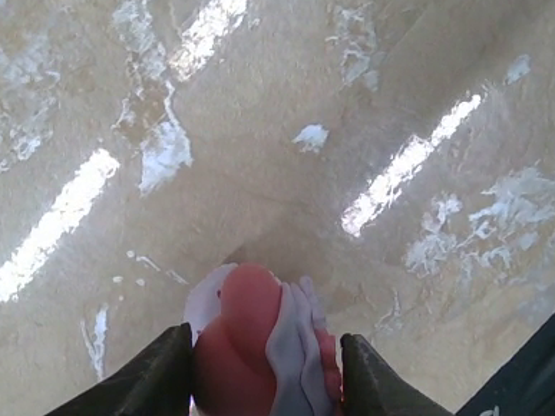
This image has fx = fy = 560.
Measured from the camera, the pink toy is 125mm away.
